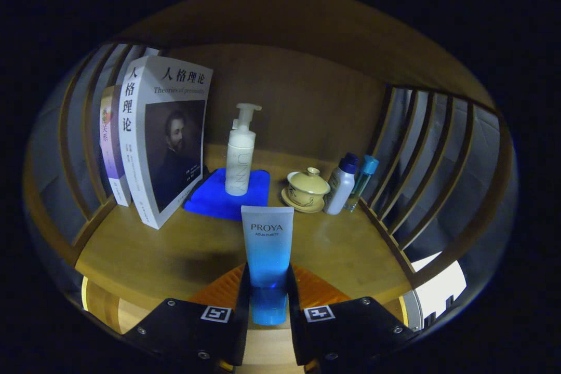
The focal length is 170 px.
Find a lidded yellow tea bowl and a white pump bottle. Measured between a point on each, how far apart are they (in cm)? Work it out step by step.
Lidded yellow tea bowl: pixel (308, 190), depth ≈ 27.6 cm
White pump bottle: pixel (240, 154), depth ≈ 25.2 cm
Offset across the image ≈ 12.5 cm
Depth offset = 27.6 − 25.2 = 2.4 cm
Total distance = √(offset across the image² + depth offset²) = √(12.5² + 2.4²) = 12.7 cm
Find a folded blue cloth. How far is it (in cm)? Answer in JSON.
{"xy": [224, 199], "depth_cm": 27.2}
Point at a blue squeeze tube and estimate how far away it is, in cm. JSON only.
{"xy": [268, 249], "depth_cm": 11.8}
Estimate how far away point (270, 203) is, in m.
0.321
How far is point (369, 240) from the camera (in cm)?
26.7
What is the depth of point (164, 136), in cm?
17.1
